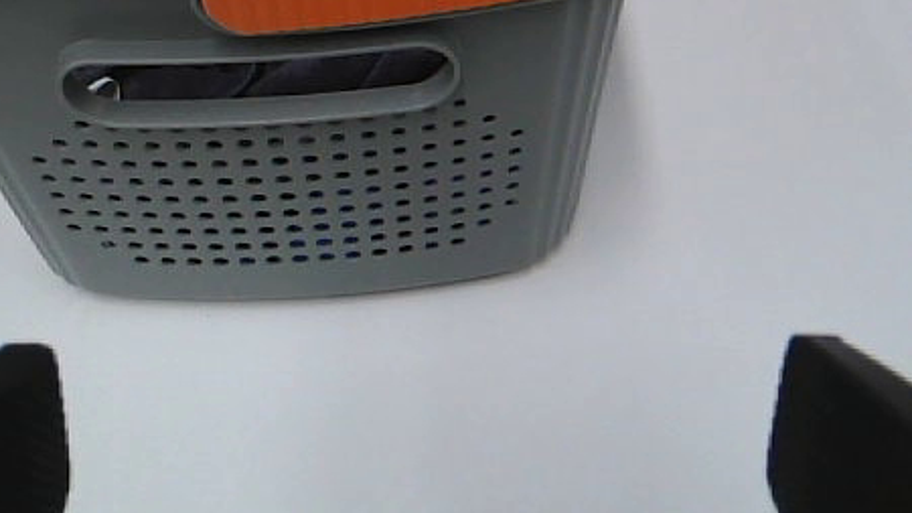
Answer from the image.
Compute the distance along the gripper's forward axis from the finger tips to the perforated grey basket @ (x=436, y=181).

22.7 cm.

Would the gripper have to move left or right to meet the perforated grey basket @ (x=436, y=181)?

Right.

